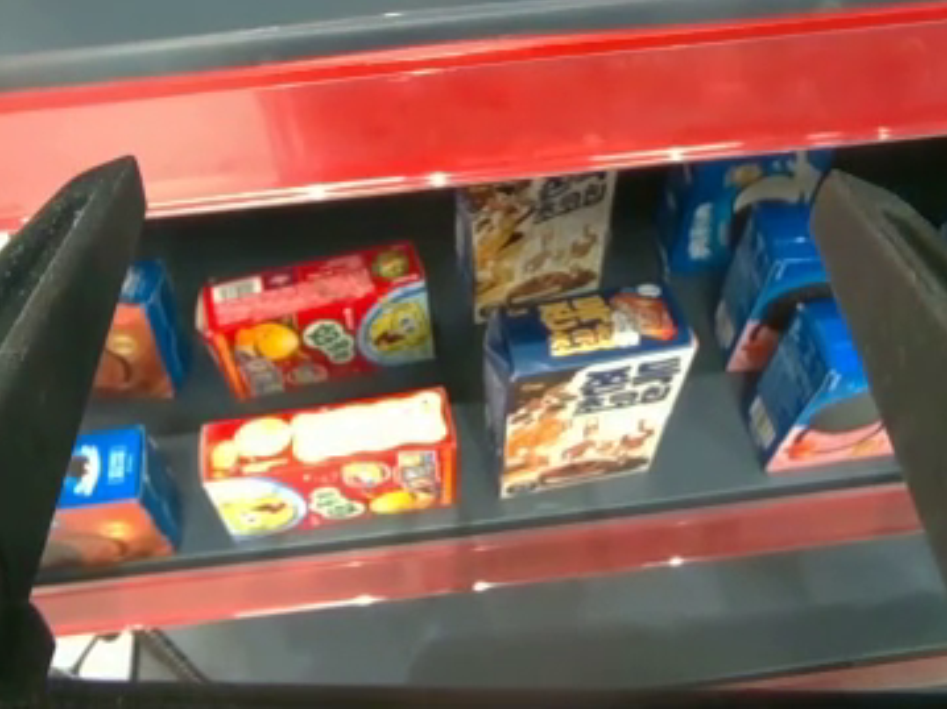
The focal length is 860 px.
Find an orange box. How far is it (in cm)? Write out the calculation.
Pixel: (341, 462)
Edges: (204, 484), (454, 445)
Apparent size = sqrt((454 - 204)**2 + (484 - 445)**2) = 253 px
Actual size ~ 15.4 cm
Depth = focal length * actual size / apparent size = 860 * 15.4 / 253 = 52.3 cm
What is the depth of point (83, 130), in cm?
24.7
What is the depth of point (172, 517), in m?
0.567
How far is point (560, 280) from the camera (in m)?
0.665
